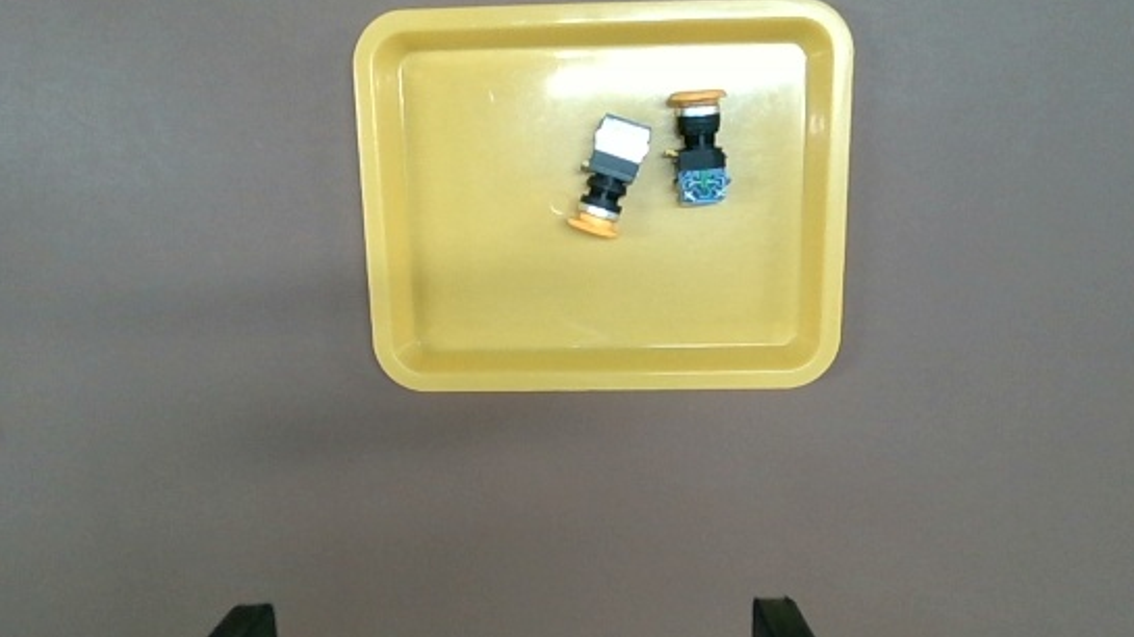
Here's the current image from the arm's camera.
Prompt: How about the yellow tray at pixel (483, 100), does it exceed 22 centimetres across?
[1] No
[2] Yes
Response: 2

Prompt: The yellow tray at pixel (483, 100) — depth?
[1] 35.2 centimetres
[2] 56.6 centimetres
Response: 2

